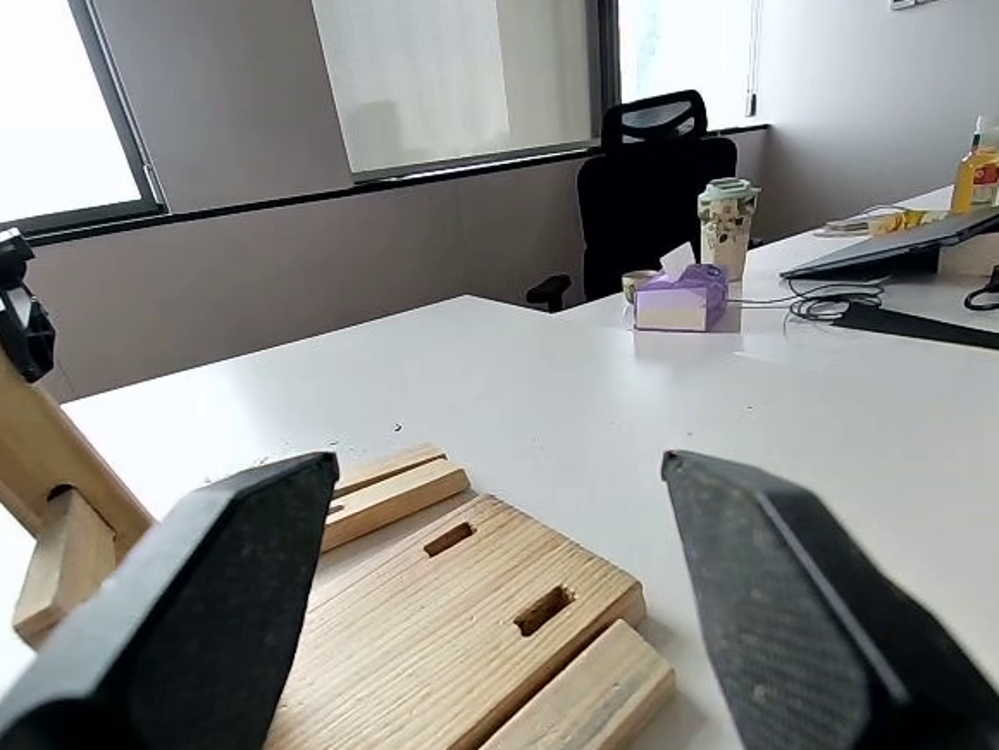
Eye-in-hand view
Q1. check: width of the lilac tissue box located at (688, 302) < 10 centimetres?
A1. Yes.

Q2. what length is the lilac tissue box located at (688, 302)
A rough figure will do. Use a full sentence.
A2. Lengthwise, the lilac tissue box located at (688, 302) comes in at around 12 centimetres.

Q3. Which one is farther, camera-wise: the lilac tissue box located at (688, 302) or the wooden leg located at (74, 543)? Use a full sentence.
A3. Between the wooden leg located at (74, 543) and the lilac tissue box located at (688, 302), the one that lies farther from the camera is the lilac tissue box.

